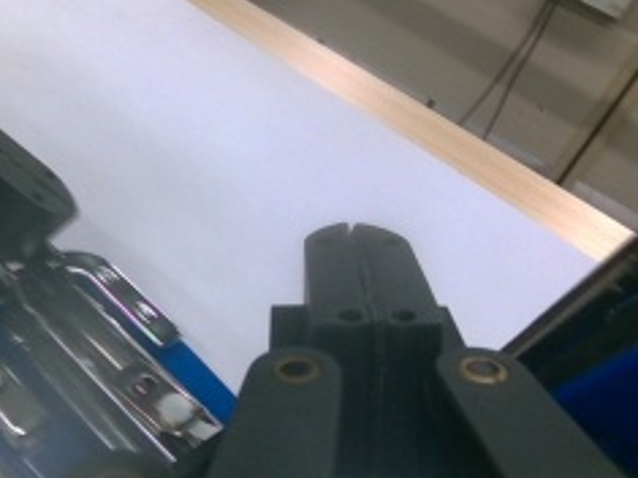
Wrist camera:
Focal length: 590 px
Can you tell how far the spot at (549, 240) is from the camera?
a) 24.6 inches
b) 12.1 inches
b) 12.1 inches
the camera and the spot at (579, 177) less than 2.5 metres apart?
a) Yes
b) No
a) Yes
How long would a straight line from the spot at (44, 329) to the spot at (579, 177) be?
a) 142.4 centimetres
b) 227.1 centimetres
a) 142.4 centimetres
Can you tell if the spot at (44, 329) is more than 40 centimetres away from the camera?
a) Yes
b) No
b) No
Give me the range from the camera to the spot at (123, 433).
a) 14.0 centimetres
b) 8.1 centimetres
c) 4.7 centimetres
a) 14.0 centimetres
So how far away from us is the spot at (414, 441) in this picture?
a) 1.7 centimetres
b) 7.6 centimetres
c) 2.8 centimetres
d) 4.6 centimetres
b) 7.6 centimetres
